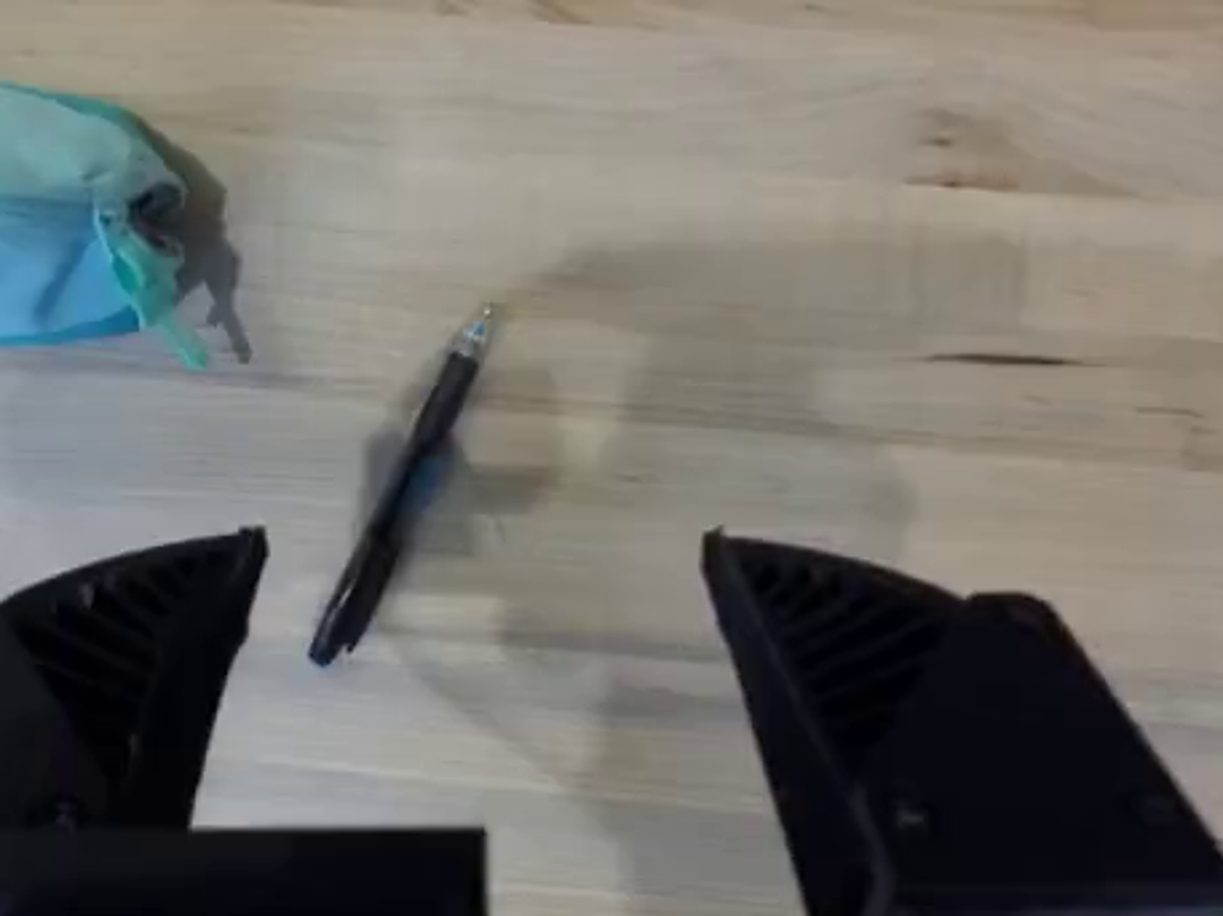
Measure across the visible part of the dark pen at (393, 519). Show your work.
Actual span: about 14.7 cm
Edge pixels: (325, 664), (494, 308)
Span in pixels = sqrt((494 - 325)^2 + (664 - 308)^2) = 394 px
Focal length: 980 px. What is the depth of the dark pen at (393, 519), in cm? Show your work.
Distance = focal length * actual span / span in pixels = 980 * 14.7 / 394 = 36.6 cm
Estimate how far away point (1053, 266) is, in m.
0.346
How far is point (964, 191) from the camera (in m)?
0.345
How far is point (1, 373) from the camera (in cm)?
36.8
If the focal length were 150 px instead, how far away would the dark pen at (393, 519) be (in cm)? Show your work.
Distance = focal length * actual span / span in pixels = 150 * 14.7 / 394 = 5.6 cm
